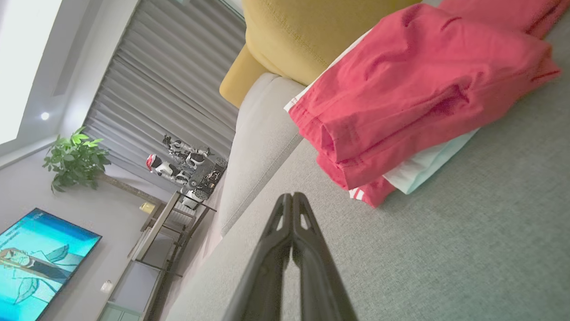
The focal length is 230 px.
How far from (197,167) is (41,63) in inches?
79.95

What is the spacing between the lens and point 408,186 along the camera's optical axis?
0.552 ft

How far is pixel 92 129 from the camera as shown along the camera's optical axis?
3.586 meters

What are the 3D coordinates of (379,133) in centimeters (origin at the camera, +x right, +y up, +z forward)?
(6.3, 1.8, 15.6)

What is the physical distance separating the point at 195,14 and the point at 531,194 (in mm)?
3937

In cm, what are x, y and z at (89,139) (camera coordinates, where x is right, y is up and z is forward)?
(-266.1, 28.5, 317.6)

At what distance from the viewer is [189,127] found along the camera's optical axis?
12.392ft

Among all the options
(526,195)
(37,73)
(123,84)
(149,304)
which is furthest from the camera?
(123,84)

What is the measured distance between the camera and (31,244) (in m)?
2.083

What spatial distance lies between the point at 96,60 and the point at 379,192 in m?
4.228

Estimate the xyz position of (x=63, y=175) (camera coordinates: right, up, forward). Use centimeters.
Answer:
(-278.0, -18.8, 287.3)

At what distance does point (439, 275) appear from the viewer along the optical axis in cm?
13.3

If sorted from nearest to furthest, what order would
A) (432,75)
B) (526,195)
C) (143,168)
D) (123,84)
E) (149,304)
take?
1. (526,195)
2. (432,75)
3. (149,304)
4. (123,84)
5. (143,168)

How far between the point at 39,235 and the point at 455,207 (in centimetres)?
336.2

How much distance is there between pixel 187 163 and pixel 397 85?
3727 mm

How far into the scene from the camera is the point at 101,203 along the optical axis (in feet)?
9.925

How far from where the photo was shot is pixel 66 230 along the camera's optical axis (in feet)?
7.888

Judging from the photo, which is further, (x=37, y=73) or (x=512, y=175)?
(x=37, y=73)

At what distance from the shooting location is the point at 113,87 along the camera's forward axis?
11.278 feet

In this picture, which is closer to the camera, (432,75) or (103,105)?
(432,75)

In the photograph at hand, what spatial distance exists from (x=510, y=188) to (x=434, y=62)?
10.7cm

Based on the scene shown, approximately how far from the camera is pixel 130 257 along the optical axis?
2.398 m

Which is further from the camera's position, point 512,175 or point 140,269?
point 140,269
